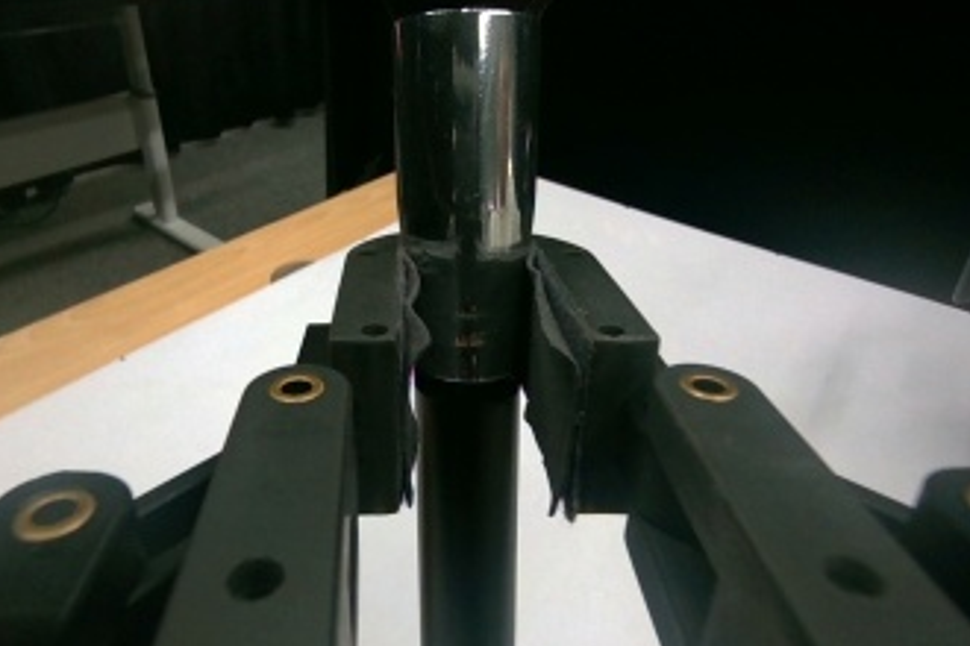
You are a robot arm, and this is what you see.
The estimated width of the shiny metal ferrule is 0.7 inches.
Relative to the camera, the shiny metal ferrule sits at a depth of 3.4 inches.
From one end to the other, the shiny metal ferrule is roughly 1.3 inches.
